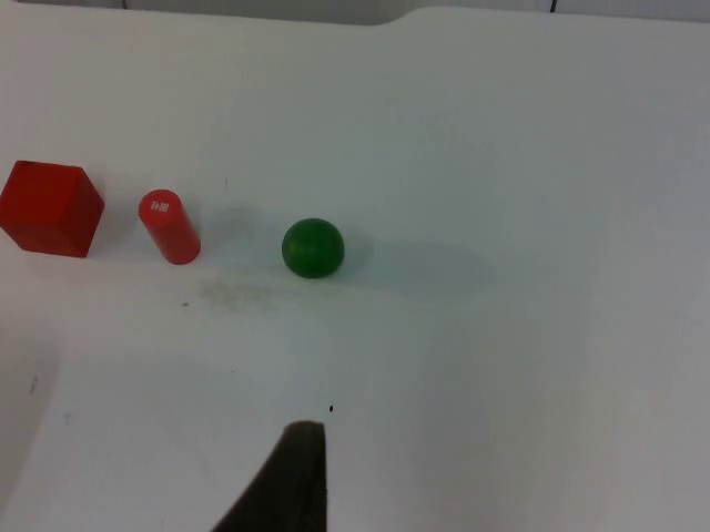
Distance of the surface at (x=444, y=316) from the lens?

around 48.0 cm

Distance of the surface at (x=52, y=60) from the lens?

around 59.2 cm

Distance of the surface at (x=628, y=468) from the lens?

around 43.2 cm

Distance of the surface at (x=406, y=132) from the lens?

around 55.2 cm

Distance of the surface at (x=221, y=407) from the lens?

around 45.4 cm

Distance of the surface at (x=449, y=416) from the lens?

around 44.8 cm

